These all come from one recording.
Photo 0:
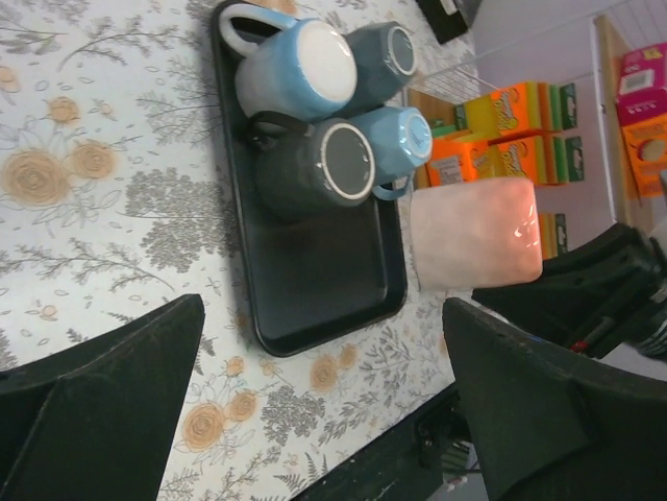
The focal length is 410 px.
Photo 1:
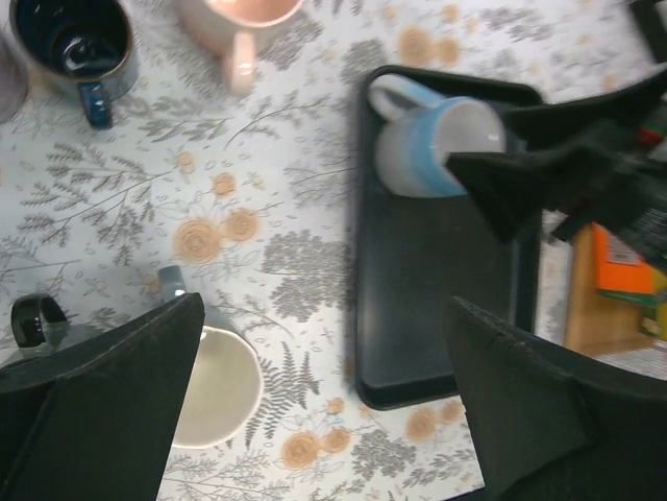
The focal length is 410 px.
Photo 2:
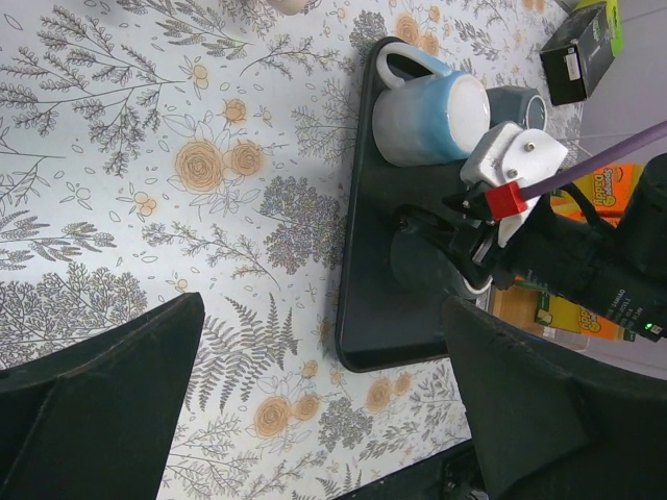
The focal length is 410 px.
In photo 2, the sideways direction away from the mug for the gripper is left.
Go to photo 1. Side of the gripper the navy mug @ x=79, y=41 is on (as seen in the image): left
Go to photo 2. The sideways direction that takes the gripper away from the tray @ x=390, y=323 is left.
